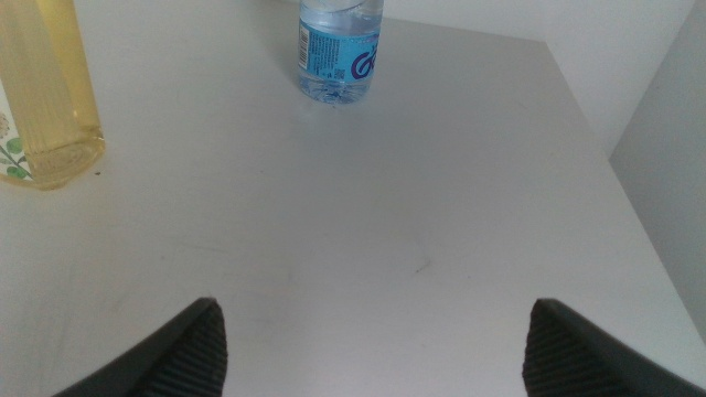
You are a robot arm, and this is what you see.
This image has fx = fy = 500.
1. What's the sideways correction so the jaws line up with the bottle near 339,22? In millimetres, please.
17 millimetres left
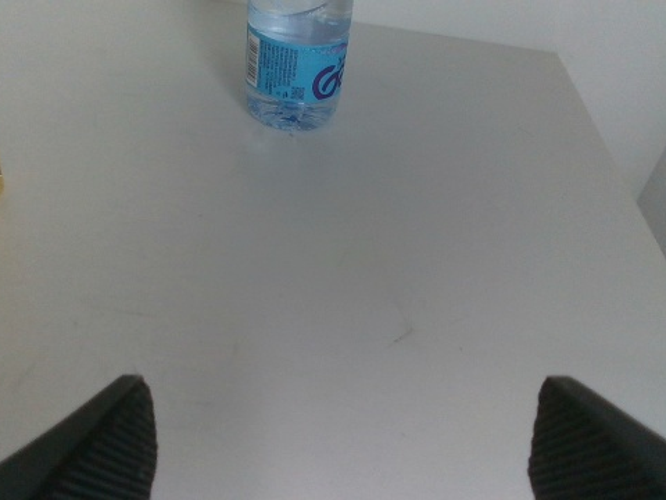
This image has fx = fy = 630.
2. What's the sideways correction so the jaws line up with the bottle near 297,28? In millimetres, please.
17 millimetres left
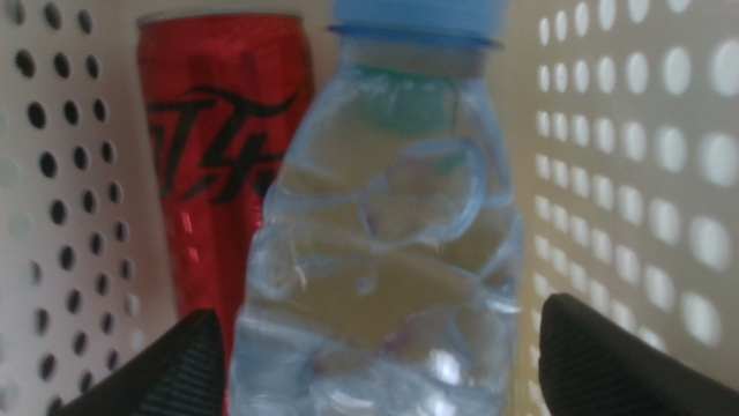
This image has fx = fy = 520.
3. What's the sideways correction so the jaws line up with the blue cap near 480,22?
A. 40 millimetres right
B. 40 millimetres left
A. 40 millimetres right
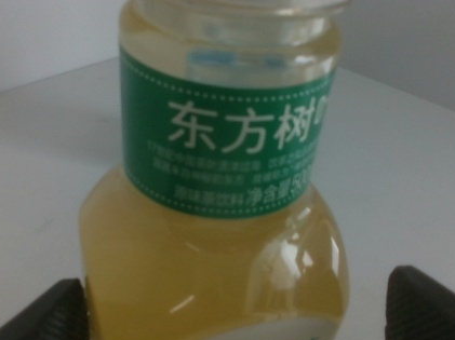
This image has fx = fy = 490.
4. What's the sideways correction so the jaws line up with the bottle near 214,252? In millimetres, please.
11 millimetres left
